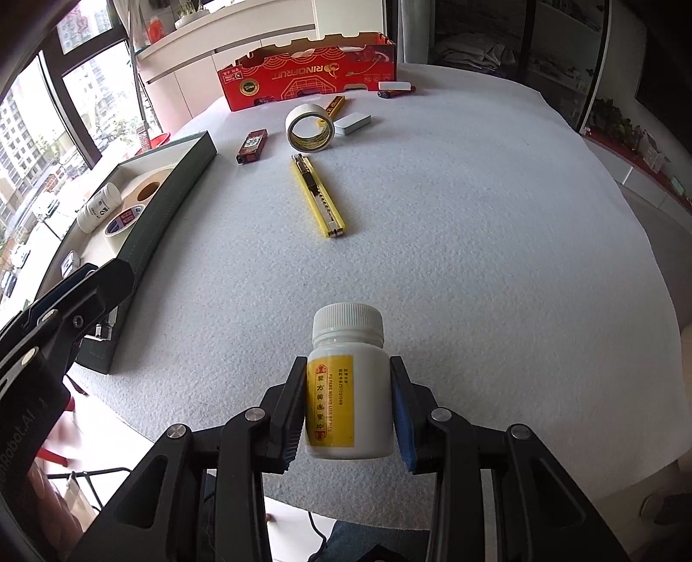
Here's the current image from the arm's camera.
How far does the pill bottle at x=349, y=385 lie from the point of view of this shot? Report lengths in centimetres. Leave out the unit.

8.9

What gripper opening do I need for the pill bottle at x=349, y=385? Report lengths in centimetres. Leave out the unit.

3.1

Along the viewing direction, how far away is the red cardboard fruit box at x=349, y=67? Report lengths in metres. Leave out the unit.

0.300

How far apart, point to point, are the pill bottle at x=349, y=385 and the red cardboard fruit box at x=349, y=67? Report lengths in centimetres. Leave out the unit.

43.8

